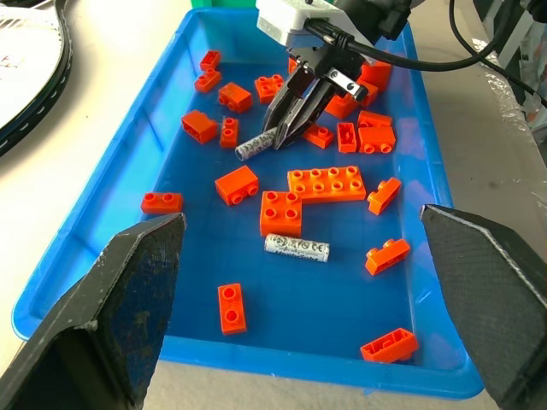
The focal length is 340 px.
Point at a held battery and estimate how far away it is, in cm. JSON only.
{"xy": [255, 148], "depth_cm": 28.5}
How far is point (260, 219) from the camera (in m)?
0.240
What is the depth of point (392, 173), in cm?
27.6
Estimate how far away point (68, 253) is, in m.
0.189
